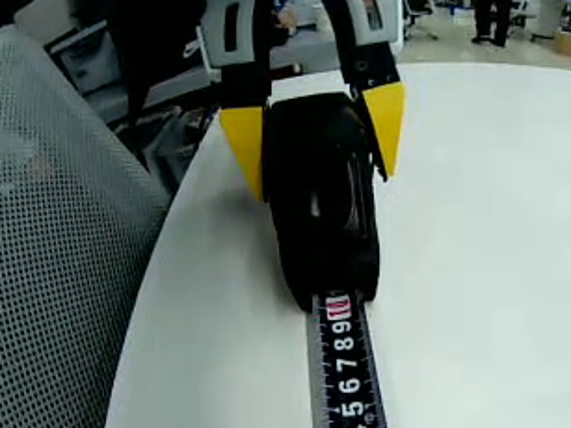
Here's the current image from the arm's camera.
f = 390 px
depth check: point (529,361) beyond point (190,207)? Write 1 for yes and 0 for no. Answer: 0
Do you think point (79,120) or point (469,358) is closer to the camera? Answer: point (469,358)
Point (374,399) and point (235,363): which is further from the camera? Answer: point (235,363)
